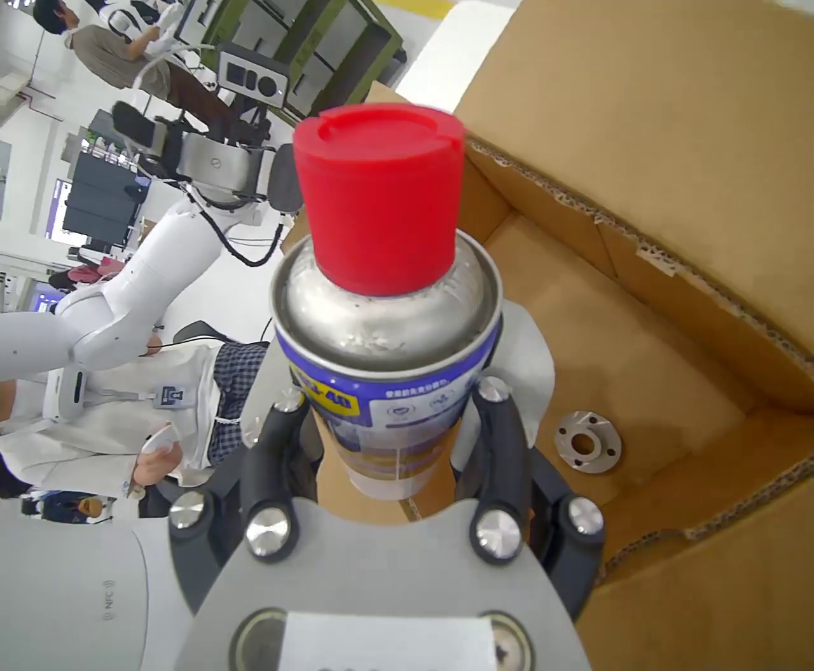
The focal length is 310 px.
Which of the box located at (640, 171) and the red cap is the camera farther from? The box.
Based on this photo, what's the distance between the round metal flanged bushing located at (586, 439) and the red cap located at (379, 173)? Around 325 millimeters.
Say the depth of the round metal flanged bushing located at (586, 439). Around 280 millimeters.
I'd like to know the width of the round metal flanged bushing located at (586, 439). Around 57 millimeters.
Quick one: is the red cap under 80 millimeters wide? Yes.
